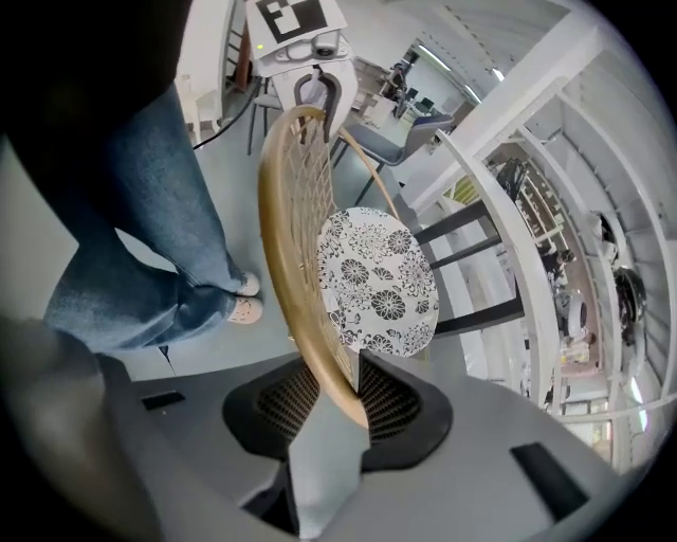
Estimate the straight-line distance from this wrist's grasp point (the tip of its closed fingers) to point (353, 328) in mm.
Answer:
194

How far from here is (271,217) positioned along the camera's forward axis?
0.07 metres

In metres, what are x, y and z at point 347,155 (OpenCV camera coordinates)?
(0.079, -1.190, 1.405)

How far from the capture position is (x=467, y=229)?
1.12 m

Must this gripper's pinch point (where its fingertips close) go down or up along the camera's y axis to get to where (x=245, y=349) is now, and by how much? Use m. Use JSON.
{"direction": "down", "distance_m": 0.301}

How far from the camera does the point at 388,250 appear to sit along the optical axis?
44.5 centimetres

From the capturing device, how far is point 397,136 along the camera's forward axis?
10.034 ft

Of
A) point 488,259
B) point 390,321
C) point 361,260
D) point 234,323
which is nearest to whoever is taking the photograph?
point 390,321

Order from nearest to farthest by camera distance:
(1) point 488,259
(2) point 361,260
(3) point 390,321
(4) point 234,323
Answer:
(3) point 390,321, (2) point 361,260, (4) point 234,323, (1) point 488,259

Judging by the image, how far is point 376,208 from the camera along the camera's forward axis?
48.96 inches

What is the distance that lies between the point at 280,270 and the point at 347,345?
0.760 feet

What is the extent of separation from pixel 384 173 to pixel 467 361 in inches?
81.65

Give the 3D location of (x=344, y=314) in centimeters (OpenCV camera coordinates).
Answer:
(0.9, 8.2, 29.9)

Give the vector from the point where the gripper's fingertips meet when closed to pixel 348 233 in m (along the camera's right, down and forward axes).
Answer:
(0.030, -0.153, 0.298)

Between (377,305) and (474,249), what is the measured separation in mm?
681

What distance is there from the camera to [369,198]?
1.24m

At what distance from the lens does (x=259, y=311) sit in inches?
26.76

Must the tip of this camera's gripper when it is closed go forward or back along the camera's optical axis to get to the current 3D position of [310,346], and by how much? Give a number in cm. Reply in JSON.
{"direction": "back", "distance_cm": 3.4}

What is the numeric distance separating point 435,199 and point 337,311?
1.44 metres

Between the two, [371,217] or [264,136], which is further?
[264,136]

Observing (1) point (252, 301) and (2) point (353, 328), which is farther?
(1) point (252, 301)

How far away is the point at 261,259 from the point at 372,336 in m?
0.71

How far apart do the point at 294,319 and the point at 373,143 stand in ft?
3.72

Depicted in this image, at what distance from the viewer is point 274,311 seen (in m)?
0.73

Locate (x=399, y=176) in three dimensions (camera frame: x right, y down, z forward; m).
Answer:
(0.684, -1.101, 1.605)

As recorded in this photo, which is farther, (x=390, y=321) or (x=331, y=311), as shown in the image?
(x=390, y=321)

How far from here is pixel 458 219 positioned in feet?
1.42
